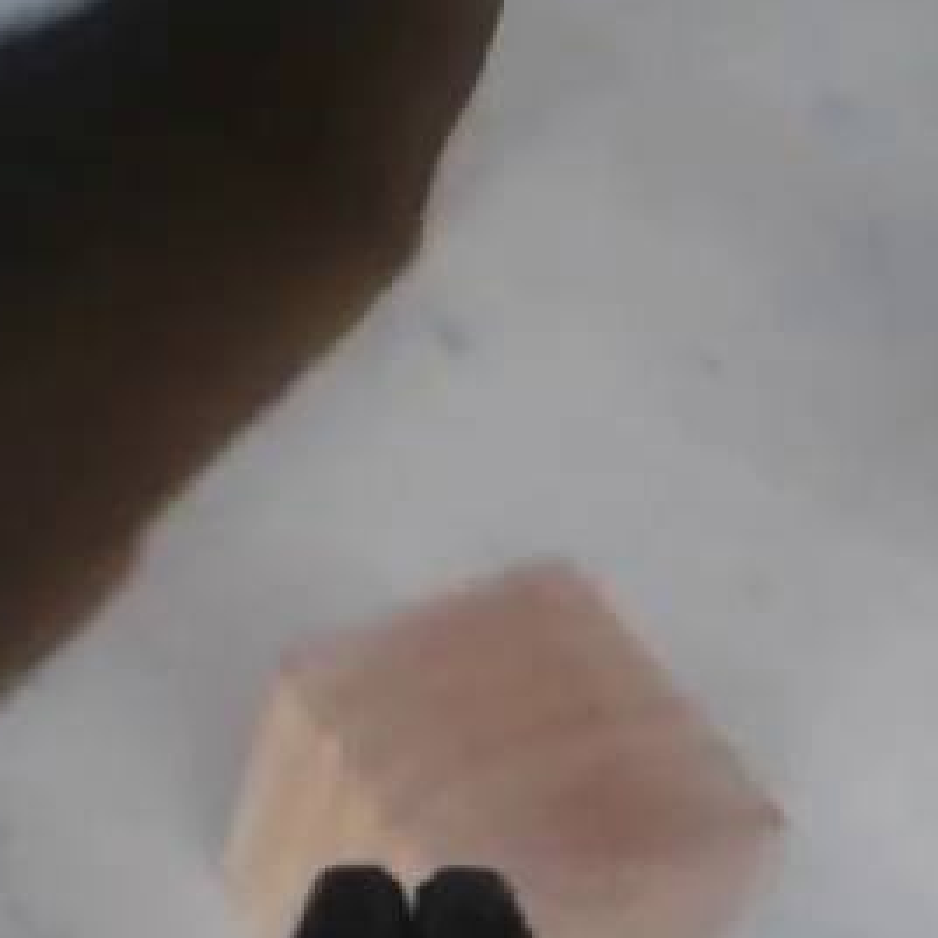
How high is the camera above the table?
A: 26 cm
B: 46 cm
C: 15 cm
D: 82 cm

A

